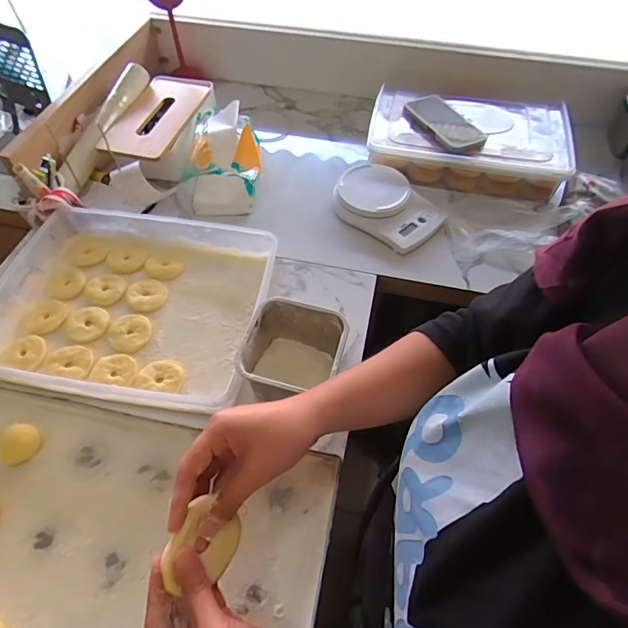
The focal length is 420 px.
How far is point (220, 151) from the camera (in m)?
0.709
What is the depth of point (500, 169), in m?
0.781
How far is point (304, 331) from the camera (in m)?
0.500
